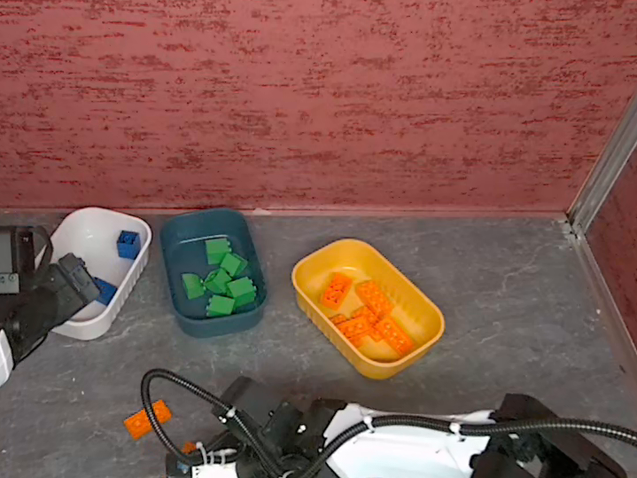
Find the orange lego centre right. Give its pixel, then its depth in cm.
(360, 333), 104.5 cm
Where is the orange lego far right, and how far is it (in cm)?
(381, 304), 108.0 cm
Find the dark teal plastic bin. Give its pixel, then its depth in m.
(218, 286), 1.104 m
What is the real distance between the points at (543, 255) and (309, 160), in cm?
46.6
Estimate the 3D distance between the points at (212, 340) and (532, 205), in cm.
69.3
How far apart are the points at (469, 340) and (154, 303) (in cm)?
53.4
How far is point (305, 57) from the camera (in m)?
1.002
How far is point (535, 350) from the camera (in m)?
1.049
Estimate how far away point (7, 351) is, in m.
0.601
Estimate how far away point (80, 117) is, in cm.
110.1
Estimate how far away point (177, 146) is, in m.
1.149
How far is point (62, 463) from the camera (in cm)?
93.2
